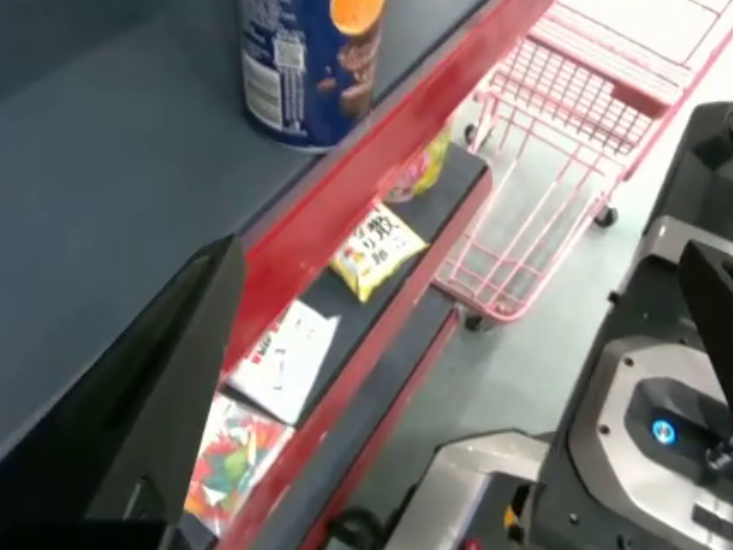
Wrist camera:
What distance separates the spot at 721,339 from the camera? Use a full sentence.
Relative to the camera, the spot at 721,339 sits at a depth of 10 cm.
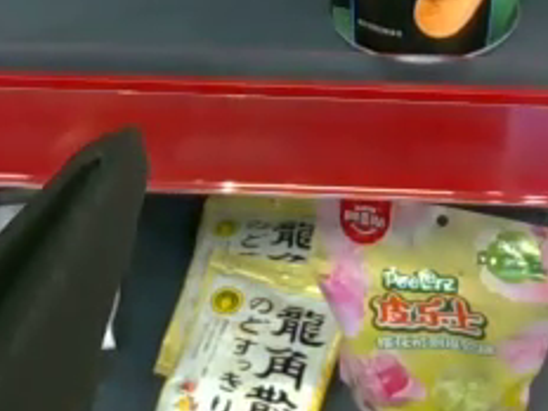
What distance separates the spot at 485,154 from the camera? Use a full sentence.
Relative to the camera, the spot at 485,154 sits at a depth of 24 cm.
